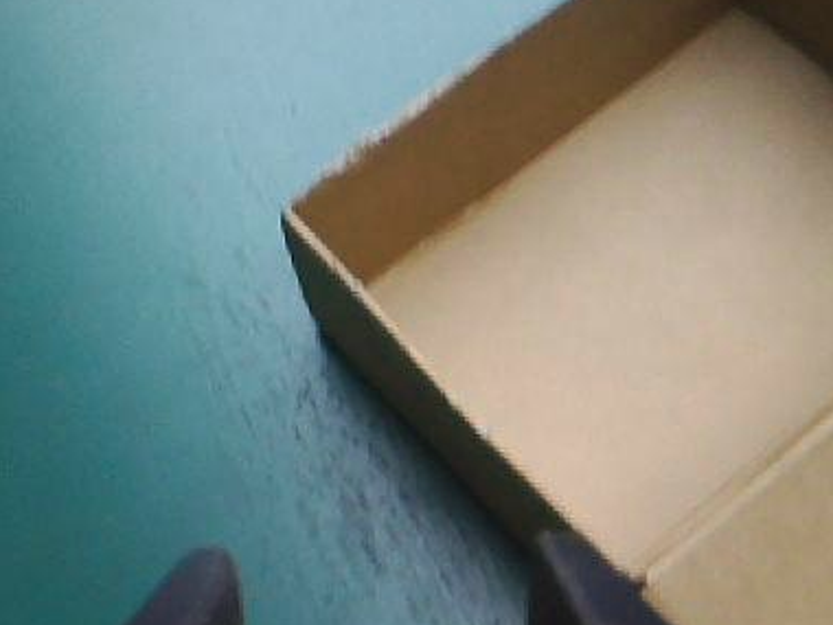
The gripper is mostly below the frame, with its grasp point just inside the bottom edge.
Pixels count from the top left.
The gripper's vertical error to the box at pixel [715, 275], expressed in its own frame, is 8 cm down.
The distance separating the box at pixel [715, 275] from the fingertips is 41 cm.
